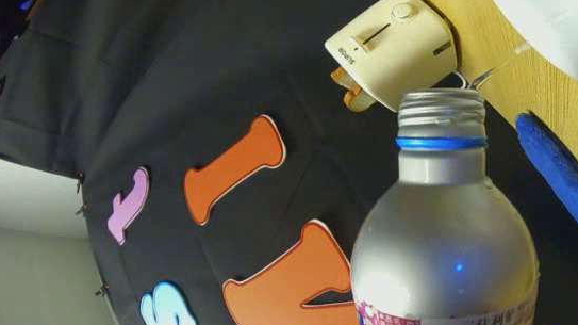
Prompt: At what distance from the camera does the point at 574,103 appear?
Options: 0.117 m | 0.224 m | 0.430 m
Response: 0.224 m

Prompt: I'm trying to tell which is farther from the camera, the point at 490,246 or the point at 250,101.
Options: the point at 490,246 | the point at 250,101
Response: the point at 250,101

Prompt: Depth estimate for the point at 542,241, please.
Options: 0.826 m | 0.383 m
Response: 0.383 m

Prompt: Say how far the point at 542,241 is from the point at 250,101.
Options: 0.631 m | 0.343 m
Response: 0.631 m

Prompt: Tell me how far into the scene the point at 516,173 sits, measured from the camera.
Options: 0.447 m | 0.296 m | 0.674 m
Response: 0.447 m

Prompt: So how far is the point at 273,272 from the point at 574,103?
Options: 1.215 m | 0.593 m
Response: 0.593 m

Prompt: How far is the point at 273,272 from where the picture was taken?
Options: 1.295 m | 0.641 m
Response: 0.641 m

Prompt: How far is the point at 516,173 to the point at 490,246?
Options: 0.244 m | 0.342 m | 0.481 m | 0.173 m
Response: 0.481 m

